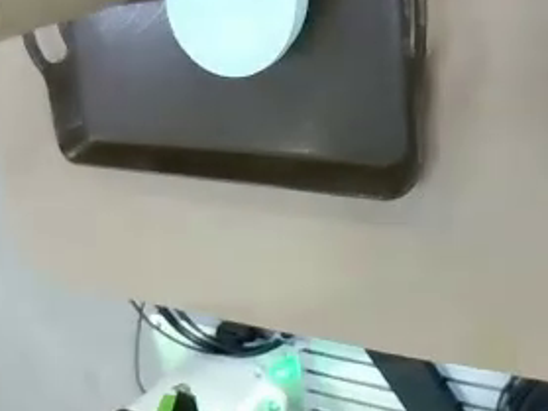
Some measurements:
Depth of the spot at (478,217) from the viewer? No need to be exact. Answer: 503 millimetres
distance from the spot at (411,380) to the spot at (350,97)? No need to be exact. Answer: 371 millimetres
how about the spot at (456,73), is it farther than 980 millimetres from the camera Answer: No
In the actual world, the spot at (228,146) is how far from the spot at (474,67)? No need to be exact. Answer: 229 millimetres
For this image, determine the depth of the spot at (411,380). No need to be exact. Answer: 758 millimetres
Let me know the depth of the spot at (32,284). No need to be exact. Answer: 2500 millimetres
